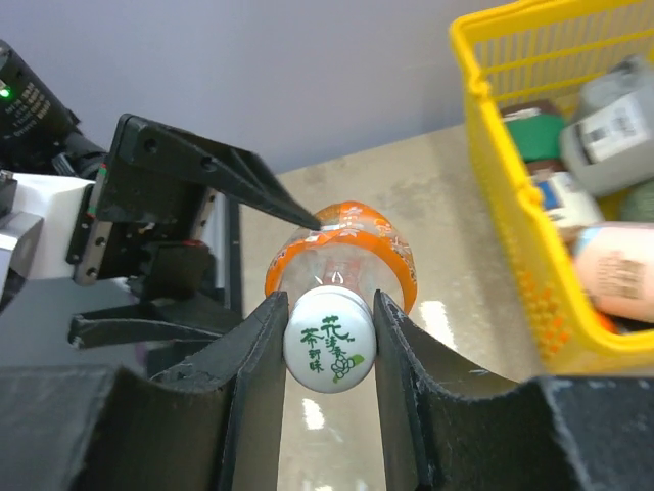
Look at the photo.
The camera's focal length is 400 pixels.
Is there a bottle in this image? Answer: Yes
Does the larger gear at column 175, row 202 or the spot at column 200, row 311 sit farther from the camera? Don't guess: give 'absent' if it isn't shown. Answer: absent
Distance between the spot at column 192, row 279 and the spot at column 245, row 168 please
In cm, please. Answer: 9.8 cm
